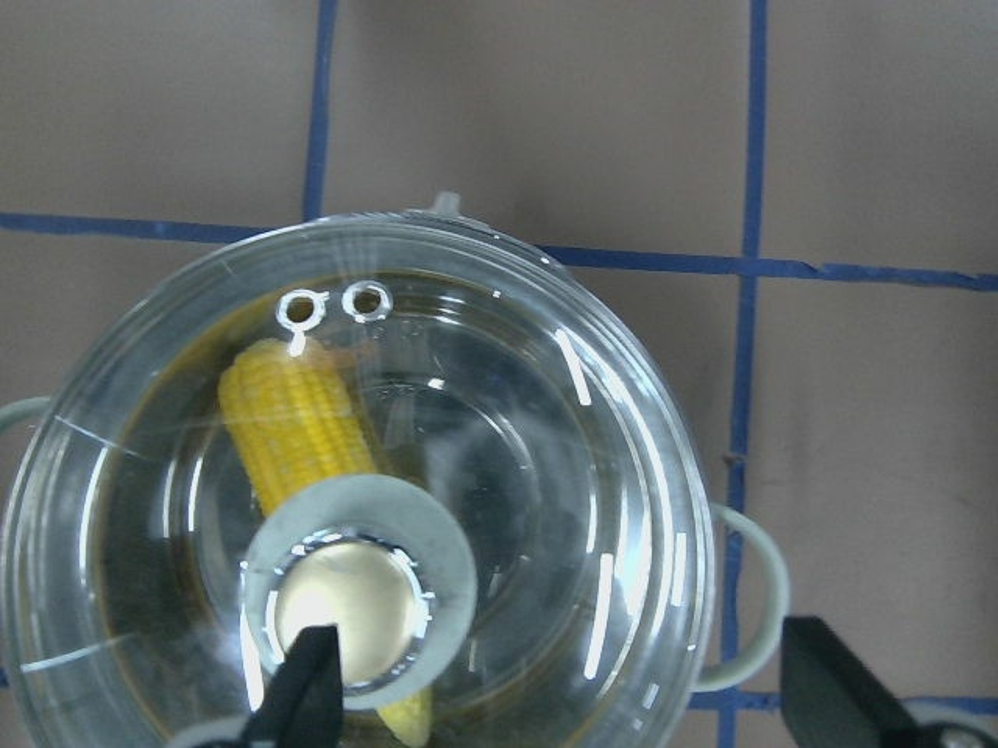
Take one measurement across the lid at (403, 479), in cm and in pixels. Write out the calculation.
True size ≈ 23.8 cm
Opposite edges: (19, 479), (700, 479)
Apparent size = 700 - 19 = 681 px
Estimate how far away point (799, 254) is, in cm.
40.2
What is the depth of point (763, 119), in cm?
40.3
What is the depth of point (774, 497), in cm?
39.7
